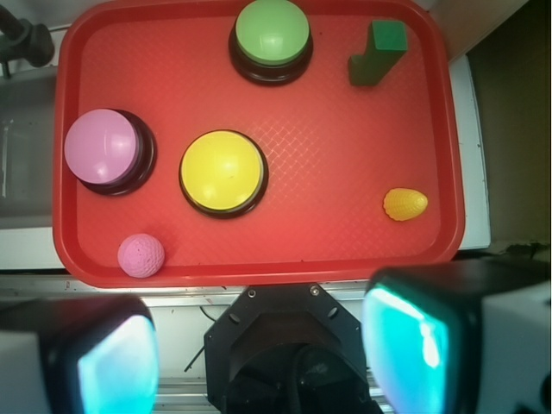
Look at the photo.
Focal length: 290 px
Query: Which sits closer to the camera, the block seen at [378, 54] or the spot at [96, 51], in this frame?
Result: The block seen at [378, 54]
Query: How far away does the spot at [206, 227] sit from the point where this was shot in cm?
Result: Roughly 28.7 cm
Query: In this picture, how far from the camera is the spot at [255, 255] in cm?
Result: Roughly 28.7 cm
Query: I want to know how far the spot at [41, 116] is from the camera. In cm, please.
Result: Roughly 29.2 cm
